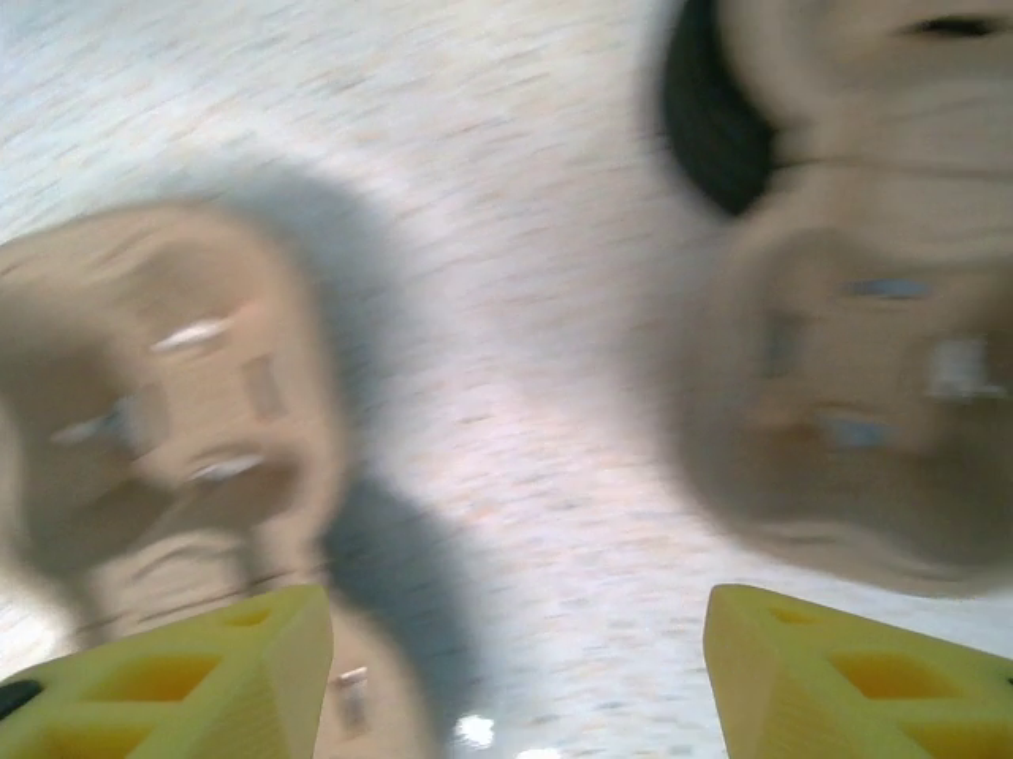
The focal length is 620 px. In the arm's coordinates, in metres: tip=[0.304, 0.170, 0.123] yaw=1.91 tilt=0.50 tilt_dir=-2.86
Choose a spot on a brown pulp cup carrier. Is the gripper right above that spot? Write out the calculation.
Brown pulp cup carrier: pixel (174, 441)
Where the gripper would land: (505, 502)
Error right in the image ≈ -0.109 m
Error up in the image ≈ 0.021 m
Image right, in the arm's axes = (cos(yaw), sin(yaw)) = (cos(1.91), sin(1.91)) = (-0.333, 0.943)
Image up, in the arm's axes = (-sin(yaw), cos(yaw)) = (-0.943, -0.333)
Move = error right × image right + error up × image up = -0.109 × (-0.333, 0.943) + 0.021 × (-0.943, -0.333) = (0.016, -0.110) m
New position = tip + move = (0.304, 0.170) + (0.016, -0.110) = (0.320, 0.060) m
Distance to move = √(0.016² + (-0.110)²) = 0.111 m
Lined up (within 0.02 m)? 0.111 ≥ 0.02, so no
